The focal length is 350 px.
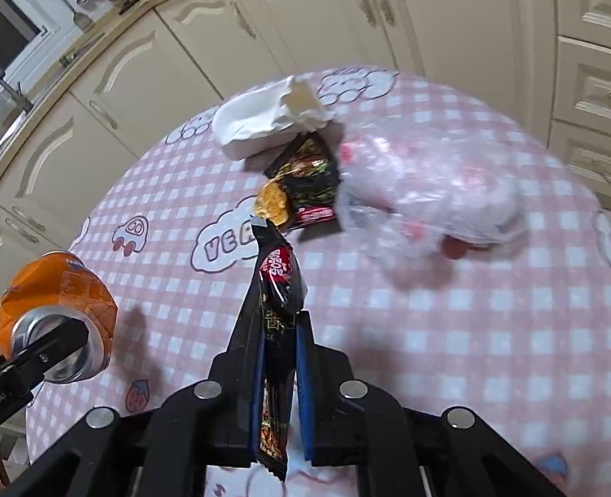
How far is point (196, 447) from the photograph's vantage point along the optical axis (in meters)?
0.06

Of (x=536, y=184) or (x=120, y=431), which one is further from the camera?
(x=536, y=184)

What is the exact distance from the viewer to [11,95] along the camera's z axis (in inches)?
36.75

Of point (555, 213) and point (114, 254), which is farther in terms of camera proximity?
point (114, 254)

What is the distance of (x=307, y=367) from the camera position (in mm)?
90

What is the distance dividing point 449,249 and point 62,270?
10.36 inches

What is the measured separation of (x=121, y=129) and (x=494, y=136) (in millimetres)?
1163

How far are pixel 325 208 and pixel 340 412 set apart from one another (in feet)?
0.55

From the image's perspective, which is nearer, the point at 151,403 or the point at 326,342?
the point at 326,342

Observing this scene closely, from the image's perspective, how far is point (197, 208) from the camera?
30.8cm

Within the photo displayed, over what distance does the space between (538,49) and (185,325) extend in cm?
77.8

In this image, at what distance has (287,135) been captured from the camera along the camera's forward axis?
26.4 cm

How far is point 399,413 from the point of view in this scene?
7.2cm

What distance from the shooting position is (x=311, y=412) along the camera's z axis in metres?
0.08

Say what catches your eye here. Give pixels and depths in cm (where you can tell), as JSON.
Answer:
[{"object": "white tissue pack", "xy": [267, 116], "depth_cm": 24.5}, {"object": "crumpled clear plastic bag", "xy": [425, 192]}, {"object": "black snack wrapper", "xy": [276, 334], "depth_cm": 11.5}]

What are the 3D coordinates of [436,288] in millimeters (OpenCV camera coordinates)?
(75, 23, 188)

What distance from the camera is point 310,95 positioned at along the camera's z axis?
0.839ft

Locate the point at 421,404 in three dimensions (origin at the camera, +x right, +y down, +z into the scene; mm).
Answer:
(61, 80, 161)
